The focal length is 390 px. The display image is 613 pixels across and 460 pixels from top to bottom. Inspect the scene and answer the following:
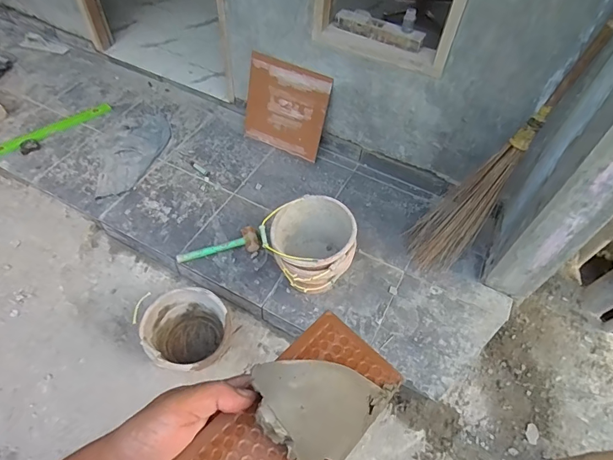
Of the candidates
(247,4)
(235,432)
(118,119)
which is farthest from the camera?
(118,119)

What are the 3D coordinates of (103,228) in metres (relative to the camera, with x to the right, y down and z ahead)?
(-0.881, -0.007, 1.708)

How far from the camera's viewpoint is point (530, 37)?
4.115 feet

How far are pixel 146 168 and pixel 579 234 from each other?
1.711 m

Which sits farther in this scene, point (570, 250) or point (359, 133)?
point (359, 133)

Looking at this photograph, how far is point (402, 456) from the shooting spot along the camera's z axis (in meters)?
1.326

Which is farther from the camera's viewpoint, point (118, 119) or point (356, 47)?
point (118, 119)

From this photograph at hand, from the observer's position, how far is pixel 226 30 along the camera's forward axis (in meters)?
1.790

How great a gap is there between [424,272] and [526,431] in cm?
65.6

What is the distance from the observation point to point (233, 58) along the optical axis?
6.108ft

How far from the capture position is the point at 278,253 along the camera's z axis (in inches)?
49.93

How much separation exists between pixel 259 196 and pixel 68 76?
140.4cm

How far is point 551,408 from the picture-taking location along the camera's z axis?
147.2cm

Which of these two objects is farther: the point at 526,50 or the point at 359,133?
the point at 359,133

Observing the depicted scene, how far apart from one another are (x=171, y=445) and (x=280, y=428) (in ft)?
0.245

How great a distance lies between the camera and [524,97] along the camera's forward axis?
136.8cm

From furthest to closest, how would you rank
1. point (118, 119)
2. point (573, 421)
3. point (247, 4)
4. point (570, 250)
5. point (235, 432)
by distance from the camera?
point (118, 119) > point (247, 4) > point (573, 421) > point (570, 250) > point (235, 432)

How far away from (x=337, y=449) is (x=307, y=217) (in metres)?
1.173

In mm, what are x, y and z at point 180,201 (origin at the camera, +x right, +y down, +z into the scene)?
(-552, -123, 1727)

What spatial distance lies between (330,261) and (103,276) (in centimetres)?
99.7

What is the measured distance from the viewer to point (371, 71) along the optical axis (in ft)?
5.200

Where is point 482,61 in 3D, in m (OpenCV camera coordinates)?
(0.606, -0.578, 1.362)

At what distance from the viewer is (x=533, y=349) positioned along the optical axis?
157.0cm
